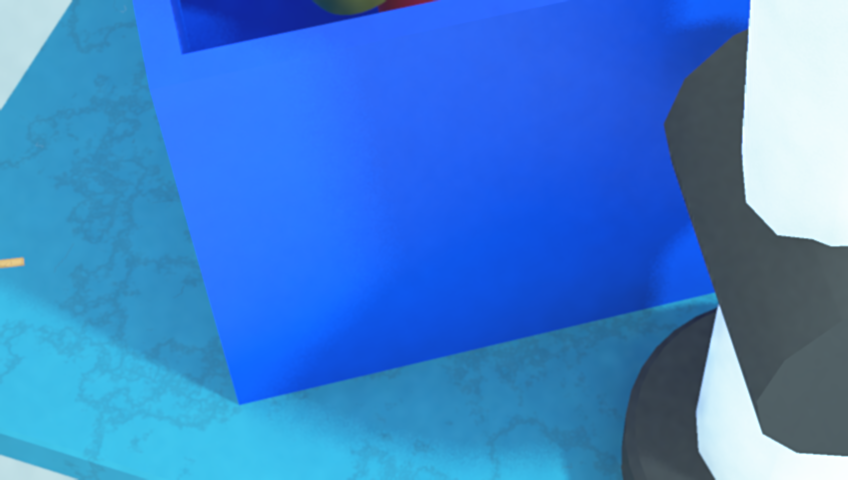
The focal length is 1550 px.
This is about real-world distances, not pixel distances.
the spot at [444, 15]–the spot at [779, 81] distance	0.15 metres
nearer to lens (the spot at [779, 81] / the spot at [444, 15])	the spot at [779, 81]
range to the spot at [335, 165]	0.59 metres
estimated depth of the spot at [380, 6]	0.80 metres
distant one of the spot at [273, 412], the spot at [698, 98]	the spot at [273, 412]
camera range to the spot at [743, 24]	0.58 metres
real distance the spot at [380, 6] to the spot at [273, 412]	0.22 metres
